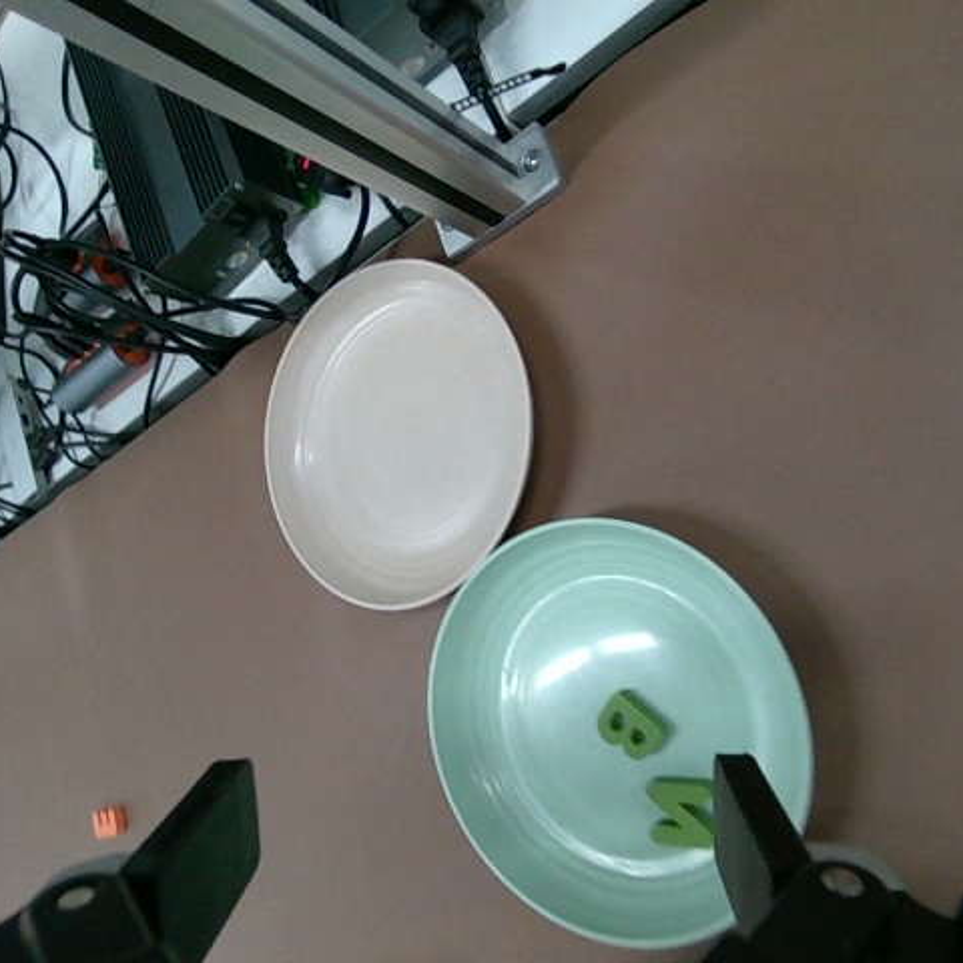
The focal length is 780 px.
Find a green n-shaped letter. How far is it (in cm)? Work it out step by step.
Location: (683, 797)
Edge pixels: (680, 779), (680, 845)
Size in pixels = 845 - 779 = 66 px
Real size ~ 3.1 cm
Distance from the camera = focal length * real size / size in pixels = 780 * 3.1 / 66 = 36.6 cm
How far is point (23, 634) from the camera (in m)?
0.694
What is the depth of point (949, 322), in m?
0.315
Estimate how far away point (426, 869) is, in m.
0.451
